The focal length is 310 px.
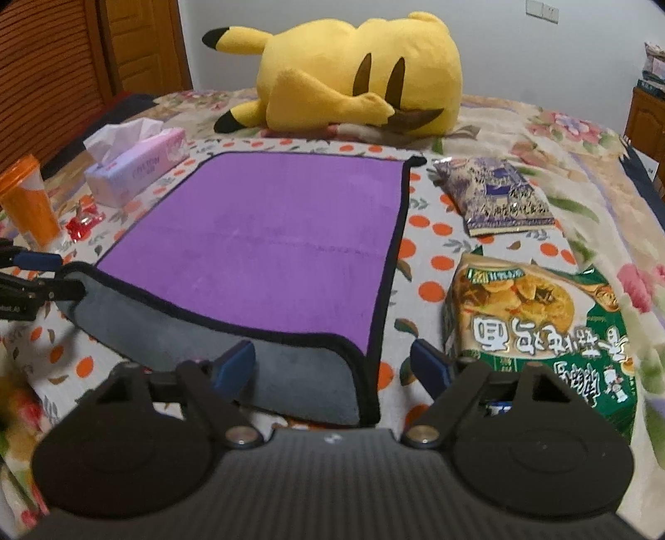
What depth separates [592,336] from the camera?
14.0 cm

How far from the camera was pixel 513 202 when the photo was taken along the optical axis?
10.81 inches

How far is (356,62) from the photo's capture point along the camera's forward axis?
42.1 centimetres

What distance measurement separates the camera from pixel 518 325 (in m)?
0.15

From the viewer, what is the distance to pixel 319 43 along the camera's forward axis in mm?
419

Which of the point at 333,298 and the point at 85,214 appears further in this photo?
the point at 85,214

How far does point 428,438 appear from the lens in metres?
0.05

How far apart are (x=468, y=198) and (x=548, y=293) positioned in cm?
14.3

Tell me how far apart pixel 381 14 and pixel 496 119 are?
3.321 feet

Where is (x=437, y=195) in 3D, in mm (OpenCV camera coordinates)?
(115, -87, 322)

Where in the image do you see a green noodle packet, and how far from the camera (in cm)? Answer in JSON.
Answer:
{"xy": [540, 328], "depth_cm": 14.8}

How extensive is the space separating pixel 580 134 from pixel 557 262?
1.974ft

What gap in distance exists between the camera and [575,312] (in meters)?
0.15

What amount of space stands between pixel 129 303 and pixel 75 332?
0.278 feet

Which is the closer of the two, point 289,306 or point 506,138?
point 289,306

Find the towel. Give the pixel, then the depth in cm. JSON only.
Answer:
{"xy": [266, 233], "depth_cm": 27.7}

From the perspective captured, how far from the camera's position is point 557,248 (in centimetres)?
25.2

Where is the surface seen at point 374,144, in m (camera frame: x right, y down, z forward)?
(0.068, -0.222, 0.496)

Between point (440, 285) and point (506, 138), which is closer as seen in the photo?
point (440, 285)
